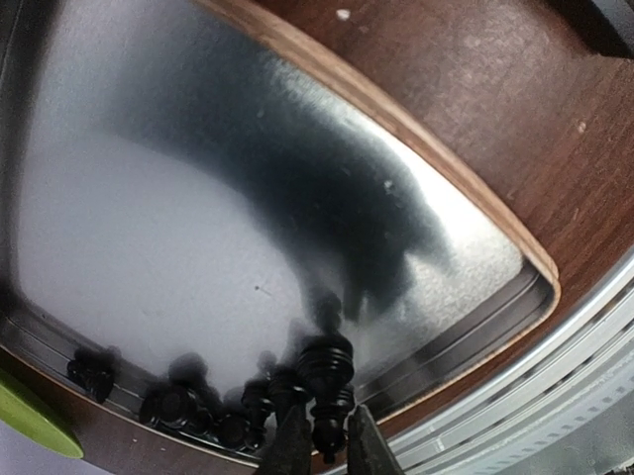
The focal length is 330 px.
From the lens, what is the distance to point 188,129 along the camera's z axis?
0.223 feet

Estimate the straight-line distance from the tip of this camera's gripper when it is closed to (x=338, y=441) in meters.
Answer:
0.008

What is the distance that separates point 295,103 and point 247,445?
0.464 ft

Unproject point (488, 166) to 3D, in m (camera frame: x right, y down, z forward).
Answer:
(0.039, -0.019, 0.073)

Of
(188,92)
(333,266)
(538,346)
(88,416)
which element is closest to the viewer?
(188,92)

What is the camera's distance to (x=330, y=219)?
8.1 centimetres

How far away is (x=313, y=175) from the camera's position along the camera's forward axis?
0.074m

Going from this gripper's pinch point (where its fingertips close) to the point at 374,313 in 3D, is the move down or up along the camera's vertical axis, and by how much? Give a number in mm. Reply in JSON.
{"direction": "up", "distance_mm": 33}

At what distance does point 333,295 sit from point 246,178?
41 millimetres

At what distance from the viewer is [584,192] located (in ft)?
0.246

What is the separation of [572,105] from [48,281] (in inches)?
7.00

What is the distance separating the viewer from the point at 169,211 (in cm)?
8.0

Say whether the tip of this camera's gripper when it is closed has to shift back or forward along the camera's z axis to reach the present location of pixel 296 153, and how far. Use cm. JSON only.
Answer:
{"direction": "back", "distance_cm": 2.2}

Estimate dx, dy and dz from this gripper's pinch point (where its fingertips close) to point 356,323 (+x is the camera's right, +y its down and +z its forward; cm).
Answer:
(0.8, -2.9, 0.8)

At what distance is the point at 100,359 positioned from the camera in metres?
0.124

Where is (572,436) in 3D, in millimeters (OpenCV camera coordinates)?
(184, 142, 175)

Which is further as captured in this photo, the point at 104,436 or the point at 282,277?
the point at 104,436

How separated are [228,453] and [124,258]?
115 millimetres

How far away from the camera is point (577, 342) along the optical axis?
0.368 feet

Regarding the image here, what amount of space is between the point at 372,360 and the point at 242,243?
0.203 ft

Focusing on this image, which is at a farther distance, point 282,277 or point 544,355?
point 544,355

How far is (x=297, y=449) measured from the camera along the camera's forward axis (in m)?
0.068

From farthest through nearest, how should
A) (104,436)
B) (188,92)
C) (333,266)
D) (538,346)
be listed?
(104,436)
(538,346)
(333,266)
(188,92)

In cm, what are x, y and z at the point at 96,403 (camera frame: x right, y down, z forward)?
(-10.7, 7.3, 11.9)

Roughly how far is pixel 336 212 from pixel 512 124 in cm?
4.8

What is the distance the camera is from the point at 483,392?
0.129 metres

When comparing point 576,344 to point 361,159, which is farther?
point 576,344
